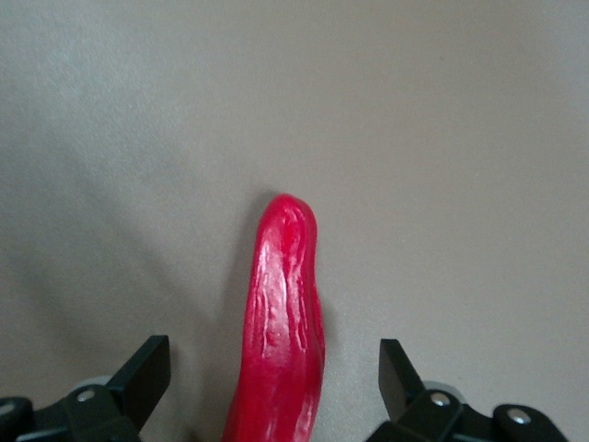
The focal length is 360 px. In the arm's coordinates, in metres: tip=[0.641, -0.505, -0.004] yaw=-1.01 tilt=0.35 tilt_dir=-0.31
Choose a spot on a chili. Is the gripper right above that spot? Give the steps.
Chili: pixel (286, 305)
Going straight down, the gripper lands at: (275, 359)
Gap right in the image ≈ -0.001 m
Gap up in the image ≈ 0.027 m
Image right, in the arm's axes = (cos(yaw), sin(yaw)) = (cos(-1.01), sin(-1.01)) = (0.532, -0.847)
Image up, in the arm's axes = (-sin(yaw), cos(yaw)) = (0.847, 0.532)
Move = gap right × image right + gap up × image up = -0.001 × (0.532, -0.847) + 0.027 × (0.847, 0.532) = (0.022, 0.015) m
Target = tip + move = (0.641, -0.505) + (0.022, 0.015) = (0.663, -0.490) m
Length of the move = √(0.022² + 0.015²) = 0.027 m
Lined up (within 0.02 m)? 0.027 ≥ 0.02, so no
